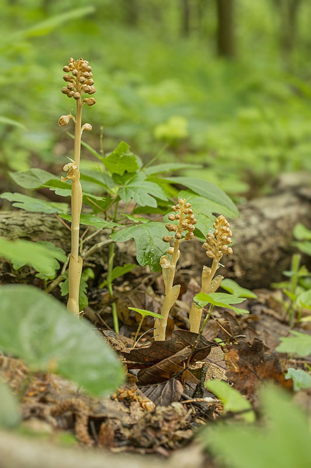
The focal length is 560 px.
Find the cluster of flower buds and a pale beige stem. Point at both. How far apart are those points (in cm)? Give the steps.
Cluster of flower buds: at (79, 80), depth ≈ 51.0 cm
Pale beige stem: at (76, 223), depth ≈ 52.1 cm
Offset across the image ≈ 12.8 cm
Depth offset = 52.1 − 51.0 = 1.1 cm
Distance = √(offset across the image² + depth offset²) = √(12.8² + 1.1²) = 12.8 cm
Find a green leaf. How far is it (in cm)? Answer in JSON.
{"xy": [207, 192], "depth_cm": 60.4}
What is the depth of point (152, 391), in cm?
50.8
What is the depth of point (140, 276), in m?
0.723
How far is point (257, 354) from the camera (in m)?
0.534
